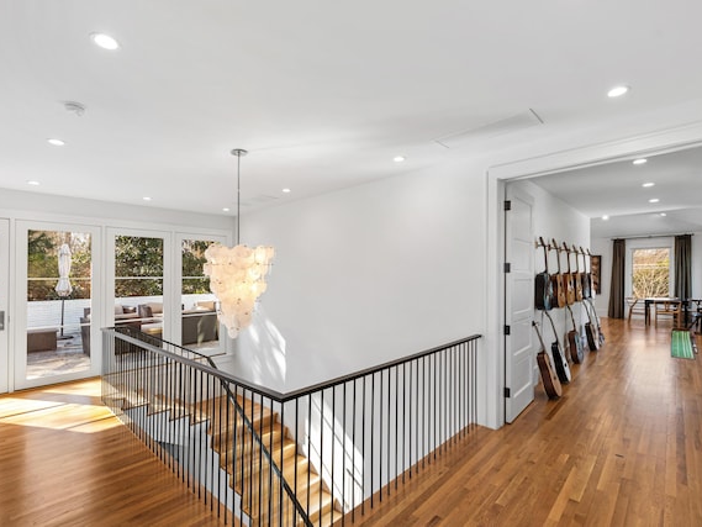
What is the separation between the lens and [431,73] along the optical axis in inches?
86.3

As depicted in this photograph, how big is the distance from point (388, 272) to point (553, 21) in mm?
3099

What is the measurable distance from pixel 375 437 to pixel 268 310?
2833 millimetres

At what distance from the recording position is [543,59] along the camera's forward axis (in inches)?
81.4

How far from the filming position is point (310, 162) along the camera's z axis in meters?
3.92

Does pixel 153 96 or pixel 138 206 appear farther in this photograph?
pixel 138 206

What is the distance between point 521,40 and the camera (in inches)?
74.6

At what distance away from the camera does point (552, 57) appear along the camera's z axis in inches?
80.6

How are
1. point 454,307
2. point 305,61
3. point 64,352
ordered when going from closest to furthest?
point 305,61, point 454,307, point 64,352

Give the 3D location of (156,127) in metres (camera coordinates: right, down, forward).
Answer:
(-1.56, -1.08, 2.95)

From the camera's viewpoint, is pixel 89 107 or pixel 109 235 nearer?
pixel 89 107

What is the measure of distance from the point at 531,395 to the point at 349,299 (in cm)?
240

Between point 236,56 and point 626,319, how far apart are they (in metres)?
13.1

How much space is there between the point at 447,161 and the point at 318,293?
8.76ft

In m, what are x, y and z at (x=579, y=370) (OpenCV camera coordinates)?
(3.30, 1.56, 5.55)

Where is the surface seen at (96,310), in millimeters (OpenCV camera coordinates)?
(-3948, 728, 5715)

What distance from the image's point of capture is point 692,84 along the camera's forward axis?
2.35m

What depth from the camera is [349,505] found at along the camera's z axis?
4848 mm

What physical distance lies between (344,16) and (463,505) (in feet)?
9.31

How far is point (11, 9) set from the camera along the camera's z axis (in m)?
1.61

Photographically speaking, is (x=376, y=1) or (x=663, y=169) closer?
(x=376, y=1)

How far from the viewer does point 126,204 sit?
602cm

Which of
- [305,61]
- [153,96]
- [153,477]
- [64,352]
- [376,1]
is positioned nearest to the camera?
[376,1]
